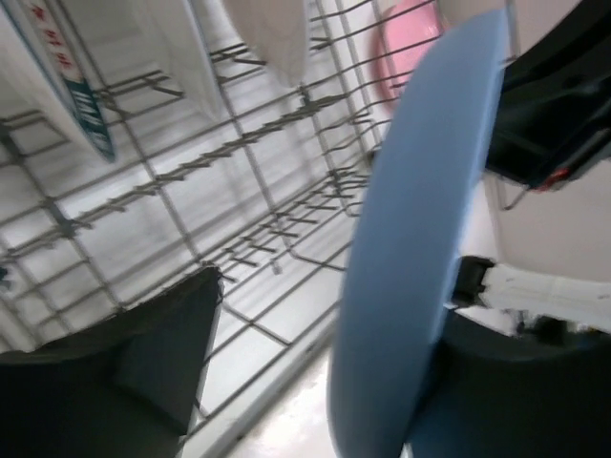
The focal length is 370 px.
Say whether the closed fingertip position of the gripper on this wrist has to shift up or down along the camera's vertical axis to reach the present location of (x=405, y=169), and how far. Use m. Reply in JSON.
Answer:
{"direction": "up", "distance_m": 0.033}

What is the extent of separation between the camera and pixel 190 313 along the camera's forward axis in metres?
0.116

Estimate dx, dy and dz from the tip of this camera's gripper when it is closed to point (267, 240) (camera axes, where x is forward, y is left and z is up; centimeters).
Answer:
(34.1, 4.7, 0.8)

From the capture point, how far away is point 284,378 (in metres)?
0.542

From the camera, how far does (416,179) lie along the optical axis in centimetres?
9.3

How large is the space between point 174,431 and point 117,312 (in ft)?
1.073

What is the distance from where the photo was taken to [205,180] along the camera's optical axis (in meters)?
0.430

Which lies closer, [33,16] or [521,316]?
[33,16]

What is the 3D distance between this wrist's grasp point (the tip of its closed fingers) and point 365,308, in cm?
5.9

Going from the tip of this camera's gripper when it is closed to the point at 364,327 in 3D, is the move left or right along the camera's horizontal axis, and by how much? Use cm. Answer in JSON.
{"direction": "right", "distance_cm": 2.0}

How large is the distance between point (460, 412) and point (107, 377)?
65 mm

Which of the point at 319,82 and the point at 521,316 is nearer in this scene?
the point at 319,82

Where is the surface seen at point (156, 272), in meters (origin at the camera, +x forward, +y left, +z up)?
(0.407, 0.166, -0.042)

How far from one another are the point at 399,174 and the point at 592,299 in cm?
53.9

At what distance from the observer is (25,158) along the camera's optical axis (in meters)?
0.320

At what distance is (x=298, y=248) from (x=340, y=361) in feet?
1.415

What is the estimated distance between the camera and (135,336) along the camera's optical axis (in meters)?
0.081

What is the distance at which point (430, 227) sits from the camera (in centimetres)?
8.8

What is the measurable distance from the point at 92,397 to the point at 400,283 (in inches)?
2.63

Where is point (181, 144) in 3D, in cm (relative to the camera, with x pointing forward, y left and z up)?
(40.6, 13.8, 9.8)

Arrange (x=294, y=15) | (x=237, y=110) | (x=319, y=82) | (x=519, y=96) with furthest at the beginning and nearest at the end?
(x=319, y=82) → (x=237, y=110) → (x=294, y=15) → (x=519, y=96)

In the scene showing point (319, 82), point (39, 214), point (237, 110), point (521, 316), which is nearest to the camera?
point (39, 214)

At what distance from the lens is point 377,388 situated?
0.091 metres

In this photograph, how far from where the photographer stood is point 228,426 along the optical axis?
0.490 meters

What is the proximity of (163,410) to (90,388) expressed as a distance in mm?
36

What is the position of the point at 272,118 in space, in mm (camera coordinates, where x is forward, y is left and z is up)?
(474, 45, 147)
